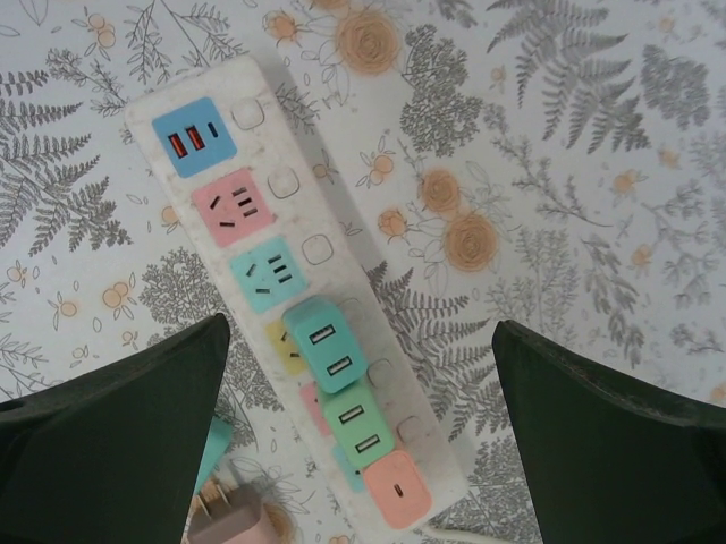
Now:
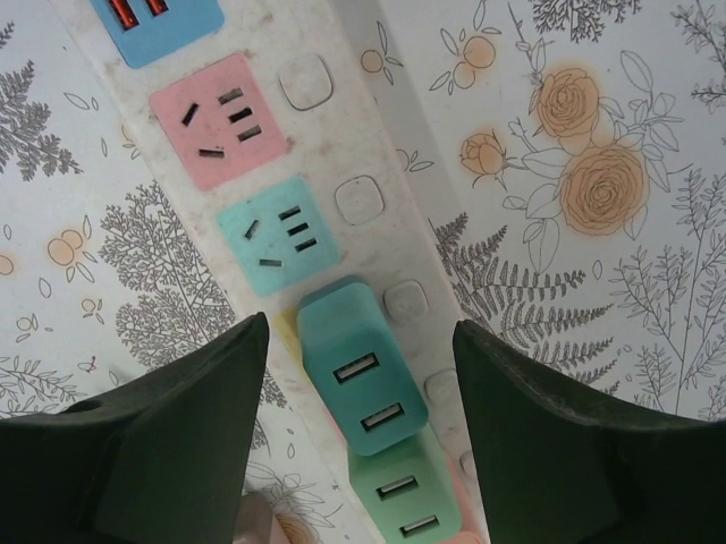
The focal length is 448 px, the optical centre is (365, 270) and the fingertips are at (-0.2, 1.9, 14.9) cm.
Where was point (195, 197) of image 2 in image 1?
[216, 251]
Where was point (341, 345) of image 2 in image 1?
[313, 321]
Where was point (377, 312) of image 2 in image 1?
[333, 306]
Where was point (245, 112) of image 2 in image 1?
[248, 200]
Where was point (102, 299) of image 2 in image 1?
[138, 331]
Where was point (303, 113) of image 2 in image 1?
[282, 200]
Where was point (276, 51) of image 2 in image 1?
[266, 166]
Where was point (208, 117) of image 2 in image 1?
[225, 203]
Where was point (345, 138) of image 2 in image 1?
[307, 213]
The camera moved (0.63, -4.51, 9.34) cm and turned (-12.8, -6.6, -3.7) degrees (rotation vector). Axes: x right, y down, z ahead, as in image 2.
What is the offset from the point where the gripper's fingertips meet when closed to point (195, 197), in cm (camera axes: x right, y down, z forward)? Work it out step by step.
Same point in image 1: (216, 251)
Lens distortion: small
Without the rotation = (216, 251) rotated by (12.8, 6.6, 3.7) degrees = (272, 142)
Disparity in x = 272 - 195 = 77 px
Pixels from centre = 272 - 365 = -93 px
Depth = (focal length × move right - pixels from centre × move ahead) / disparity = (448 × 0.63 - (-93) × 9.34) / 77 = (282.24 - (-868.62)) / 77 = 1150.86 / 77 = 14.9 cm
Right of the camera = (x - centre x) × depth / focal length = (195 - 365) × 14.9 / 448 = -5.7 cm
Down from the camera = (y - centre y) × depth / focal length = (197 - 270) × 14.9 / 448 = -2.4 cm
From the fingertips = (right, down, depth) - fingertips = (-5.7, -2.4, 14.9) - (-0.2, 1.9, 14.9) = (-5.5, -4.3, 0.0) cm
Between the fingers? no
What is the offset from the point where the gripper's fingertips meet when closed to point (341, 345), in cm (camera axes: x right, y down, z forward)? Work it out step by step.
Same point in image 1: (313, 321)
Lens distortion: small
Without the rotation = (313, 321) rotated by (12.8, 6.6, 3.7) degrees = (365, 219)
Disparity in y = 219 - 345 = -126 px
Pixels from centre = 219 - 270 = -51 px
Depth = (focal length × move down - pixels from centre × move ahead) / disparity = (448 × (-4.51) - (-51) × 9.34) / (-126) = (-2020.48 - (-476.34)) / (-126) = -1544.14 / (-126) = 12.3 cm
Right of the camera = (x - centre x) × depth / focal length = (341 - 365) × 12.3 / 448 = -0.7 cm
Down from the camera = (y - centre y) × depth / focal length = (345 - 270) × 12.3 / 448 = 2.1 cm
From the fingertips = (right, down, depth) - fingertips = (-0.7, 2.1, 12.3) - (-0.2, 1.9, 14.9) = (-0.5, 0.2, -2.6) cm
Between the fingers? no
